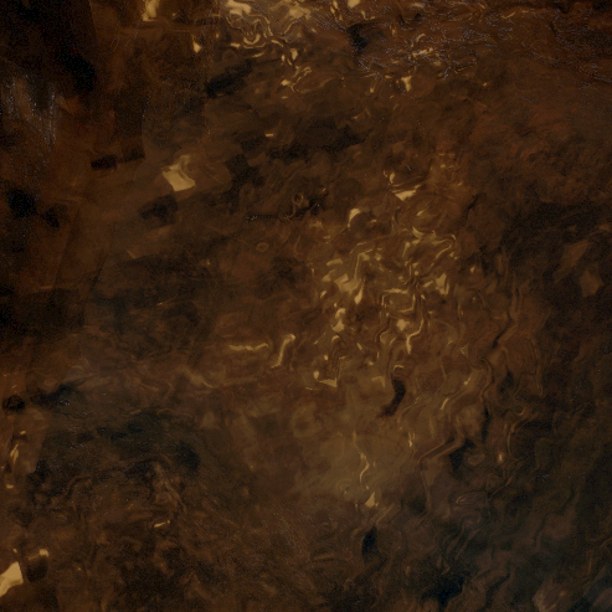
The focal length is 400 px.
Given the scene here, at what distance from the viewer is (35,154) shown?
2545 millimetres

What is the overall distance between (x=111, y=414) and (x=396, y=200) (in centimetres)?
405

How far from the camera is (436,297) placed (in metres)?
4.37

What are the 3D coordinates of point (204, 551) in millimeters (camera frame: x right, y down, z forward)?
(-870, 2073, 3349)

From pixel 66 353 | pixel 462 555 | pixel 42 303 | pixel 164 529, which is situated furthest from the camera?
pixel 462 555

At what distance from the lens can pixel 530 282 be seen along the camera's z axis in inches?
170

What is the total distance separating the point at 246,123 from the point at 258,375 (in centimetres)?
281

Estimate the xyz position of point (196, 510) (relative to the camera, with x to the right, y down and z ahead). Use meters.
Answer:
(-1.05, 1.95, 3.76)

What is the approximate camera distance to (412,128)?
370 cm

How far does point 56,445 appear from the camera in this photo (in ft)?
12.5

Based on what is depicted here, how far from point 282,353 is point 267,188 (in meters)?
1.85

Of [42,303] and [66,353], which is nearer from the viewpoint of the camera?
[42,303]

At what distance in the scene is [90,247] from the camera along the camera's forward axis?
110 inches

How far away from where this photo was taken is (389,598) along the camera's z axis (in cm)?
400

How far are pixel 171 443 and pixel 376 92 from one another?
4.32 meters

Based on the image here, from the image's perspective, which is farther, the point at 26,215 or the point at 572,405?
the point at 572,405

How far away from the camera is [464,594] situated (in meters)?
4.57

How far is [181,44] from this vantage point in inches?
105

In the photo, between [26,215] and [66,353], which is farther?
[66,353]

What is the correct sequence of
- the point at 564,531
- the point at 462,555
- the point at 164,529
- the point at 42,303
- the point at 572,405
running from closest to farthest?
1. the point at 42,303
2. the point at 164,529
3. the point at 572,405
4. the point at 462,555
5. the point at 564,531

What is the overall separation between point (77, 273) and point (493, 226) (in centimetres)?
384

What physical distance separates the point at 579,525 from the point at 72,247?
657 cm

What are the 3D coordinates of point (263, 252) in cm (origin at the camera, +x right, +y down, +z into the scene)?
(-49, -61, 448)
